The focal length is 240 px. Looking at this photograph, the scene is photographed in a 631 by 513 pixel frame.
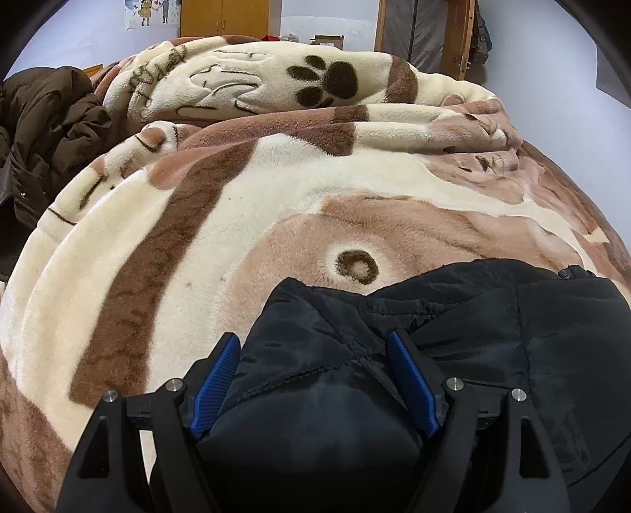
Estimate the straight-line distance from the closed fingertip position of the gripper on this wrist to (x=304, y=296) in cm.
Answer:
2.4

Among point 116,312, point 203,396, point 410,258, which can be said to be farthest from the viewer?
point 410,258

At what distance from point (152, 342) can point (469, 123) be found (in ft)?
1.80

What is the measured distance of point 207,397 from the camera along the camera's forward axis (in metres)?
0.07

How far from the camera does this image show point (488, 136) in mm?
337

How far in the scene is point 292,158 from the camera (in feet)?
0.86

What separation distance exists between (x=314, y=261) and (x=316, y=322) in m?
0.06

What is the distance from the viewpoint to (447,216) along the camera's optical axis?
21.5 centimetres

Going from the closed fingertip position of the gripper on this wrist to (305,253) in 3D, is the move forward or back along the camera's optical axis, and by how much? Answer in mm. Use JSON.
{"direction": "forward", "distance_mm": 48}

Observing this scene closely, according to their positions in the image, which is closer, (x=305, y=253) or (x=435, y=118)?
(x=305, y=253)

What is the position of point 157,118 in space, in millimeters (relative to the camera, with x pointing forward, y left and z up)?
(314, 289, 285)

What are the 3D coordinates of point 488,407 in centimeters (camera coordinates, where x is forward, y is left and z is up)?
(6.0, -6.4, -4.9)

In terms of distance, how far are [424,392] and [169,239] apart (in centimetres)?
20.3

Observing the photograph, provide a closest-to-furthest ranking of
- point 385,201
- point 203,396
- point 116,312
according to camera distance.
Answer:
1. point 203,396
2. point 116,312
3. point 385,201

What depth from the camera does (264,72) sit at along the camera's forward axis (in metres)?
0.31

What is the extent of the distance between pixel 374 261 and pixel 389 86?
0.42 metres

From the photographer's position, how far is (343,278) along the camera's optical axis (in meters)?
0.17

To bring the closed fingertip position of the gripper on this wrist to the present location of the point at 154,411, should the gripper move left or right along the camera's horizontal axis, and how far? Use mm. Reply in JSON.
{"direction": "left", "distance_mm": 51}

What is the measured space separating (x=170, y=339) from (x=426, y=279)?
0.557 ft

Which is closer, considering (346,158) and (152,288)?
(152,288)

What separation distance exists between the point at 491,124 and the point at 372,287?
49.6 centimetres

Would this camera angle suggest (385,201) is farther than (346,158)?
No

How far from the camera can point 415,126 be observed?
32.3 cm

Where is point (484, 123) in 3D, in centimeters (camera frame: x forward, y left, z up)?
(33.0, -34.7, 30.2)

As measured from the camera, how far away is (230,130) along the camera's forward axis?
32.5 centimetres

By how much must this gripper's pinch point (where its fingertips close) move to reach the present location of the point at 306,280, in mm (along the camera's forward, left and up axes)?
(36, 4, 29)

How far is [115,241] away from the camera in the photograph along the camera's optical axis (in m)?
0.17
